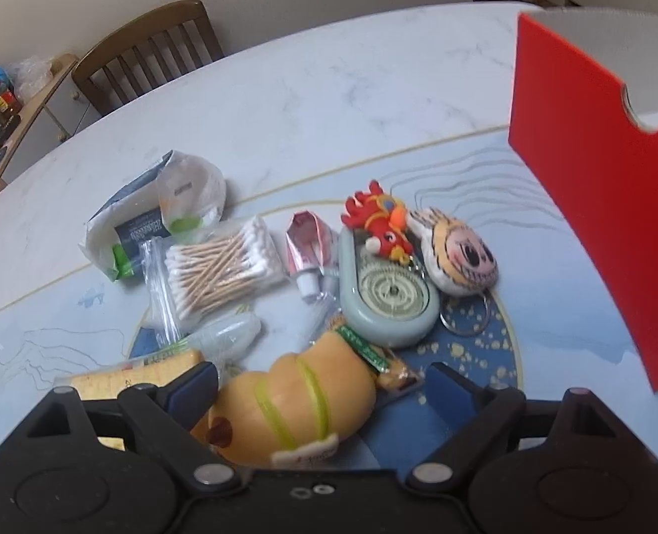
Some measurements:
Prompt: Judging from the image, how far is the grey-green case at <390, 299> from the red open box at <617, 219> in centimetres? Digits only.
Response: 13.4

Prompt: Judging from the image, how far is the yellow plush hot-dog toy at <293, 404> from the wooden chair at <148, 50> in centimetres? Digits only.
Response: 115.3

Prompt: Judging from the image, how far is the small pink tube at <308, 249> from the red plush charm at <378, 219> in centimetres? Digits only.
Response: 4.3

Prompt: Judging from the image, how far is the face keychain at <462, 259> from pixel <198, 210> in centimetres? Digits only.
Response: 18.3

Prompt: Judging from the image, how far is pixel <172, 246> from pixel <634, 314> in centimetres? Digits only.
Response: 29.3

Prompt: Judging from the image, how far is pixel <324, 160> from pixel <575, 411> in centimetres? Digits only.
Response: 25.1

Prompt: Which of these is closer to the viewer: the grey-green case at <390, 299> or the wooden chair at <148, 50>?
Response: grey-green case

